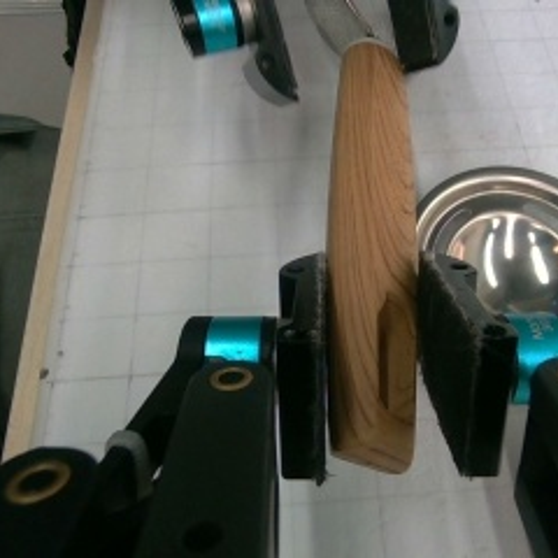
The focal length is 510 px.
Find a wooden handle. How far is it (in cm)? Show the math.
Location: (373, 198)
Opposite edges: (328, 256), (415, 256)
Size in the image = 415 − 328 = 87 px
Physical size ≈ 1.5 cm
Depth = focal length × physical size / size in the image = 510 × 1.5 / 87 = 8.8 cm
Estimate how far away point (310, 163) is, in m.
0.189
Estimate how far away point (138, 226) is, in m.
0.177
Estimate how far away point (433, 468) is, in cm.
14.2
